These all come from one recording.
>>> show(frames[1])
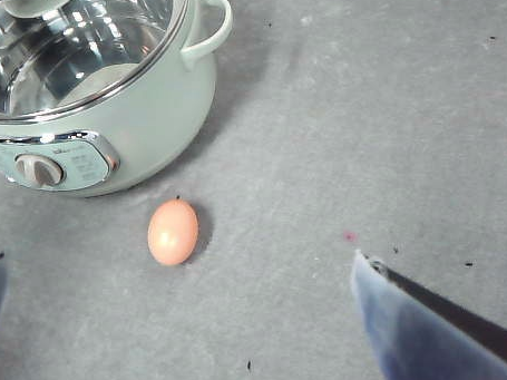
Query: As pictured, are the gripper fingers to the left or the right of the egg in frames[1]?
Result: Right.
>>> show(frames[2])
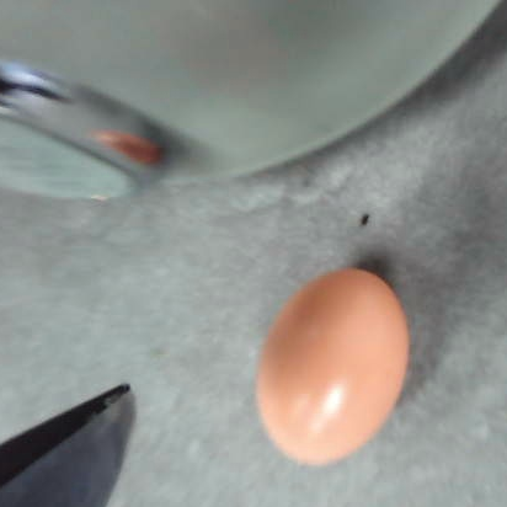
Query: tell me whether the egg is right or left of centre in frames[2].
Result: Right.
